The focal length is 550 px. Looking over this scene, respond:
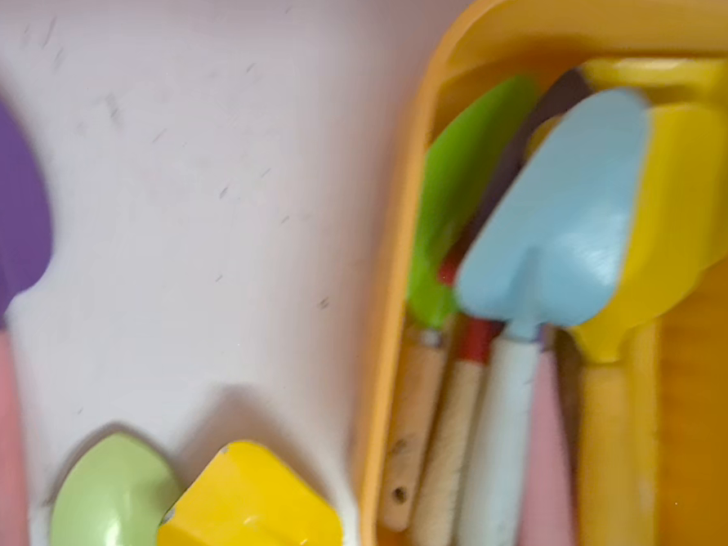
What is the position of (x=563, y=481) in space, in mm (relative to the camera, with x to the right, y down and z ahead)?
(85, 89, 273)

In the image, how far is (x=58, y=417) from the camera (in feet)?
0.789

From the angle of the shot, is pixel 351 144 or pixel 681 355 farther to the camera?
pixel 681 355

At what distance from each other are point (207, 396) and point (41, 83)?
16.2cm

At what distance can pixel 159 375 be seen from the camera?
254mm

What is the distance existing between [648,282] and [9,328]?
294 mm

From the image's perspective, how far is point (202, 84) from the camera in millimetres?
257

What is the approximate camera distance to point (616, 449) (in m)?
0.270

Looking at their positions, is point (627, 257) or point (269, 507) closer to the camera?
point (269, 507)

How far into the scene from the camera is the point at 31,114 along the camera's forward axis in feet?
0.772

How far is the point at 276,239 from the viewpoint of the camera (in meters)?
0.268

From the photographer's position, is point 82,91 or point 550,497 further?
point 550,497

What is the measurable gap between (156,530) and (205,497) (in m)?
0.036

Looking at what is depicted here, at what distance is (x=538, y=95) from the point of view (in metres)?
0.276

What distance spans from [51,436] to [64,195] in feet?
0.370

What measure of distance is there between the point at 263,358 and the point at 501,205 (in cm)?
12.2

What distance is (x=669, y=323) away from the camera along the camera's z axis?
0.307 metres

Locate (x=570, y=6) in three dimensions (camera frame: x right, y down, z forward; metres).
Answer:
(0.072, -0.092, 0.244)

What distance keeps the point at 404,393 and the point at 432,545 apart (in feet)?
0.213

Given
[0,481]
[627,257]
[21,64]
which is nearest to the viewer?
[0,481]

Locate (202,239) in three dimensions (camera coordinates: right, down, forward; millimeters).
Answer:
(-79, -16, 259)

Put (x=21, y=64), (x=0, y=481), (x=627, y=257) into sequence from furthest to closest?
(x=627, y=257) > (x=21, y=64) > (x=0, y=481)

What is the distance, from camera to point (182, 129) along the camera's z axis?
0.255 metres
